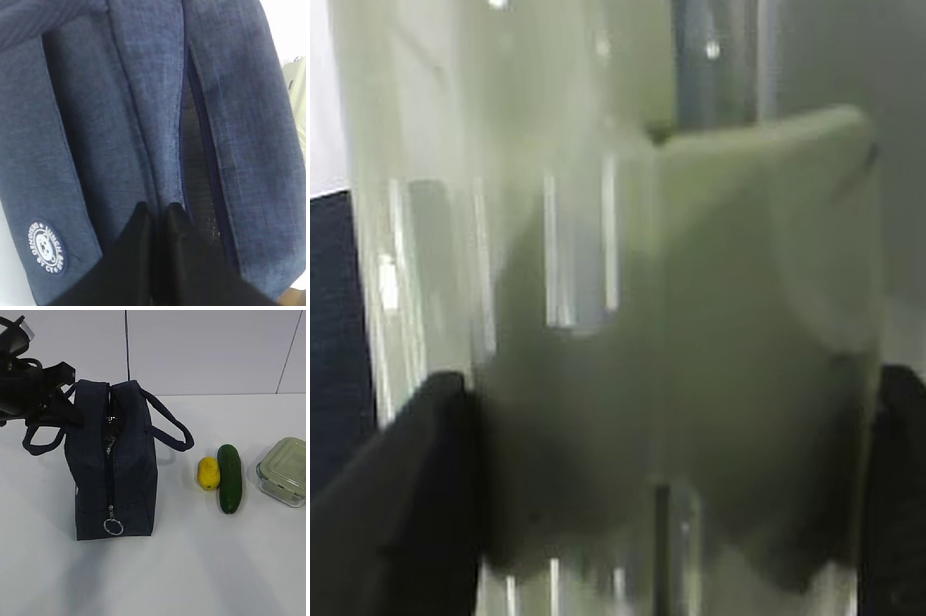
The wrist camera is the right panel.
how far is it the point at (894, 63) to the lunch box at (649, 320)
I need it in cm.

6.9 cm

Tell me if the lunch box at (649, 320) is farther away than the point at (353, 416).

No

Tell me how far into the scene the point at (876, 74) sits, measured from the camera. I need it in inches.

5.6 in

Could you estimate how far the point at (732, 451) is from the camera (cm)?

9.4 cm

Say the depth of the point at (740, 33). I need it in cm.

8.6 cm

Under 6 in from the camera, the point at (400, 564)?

Yes

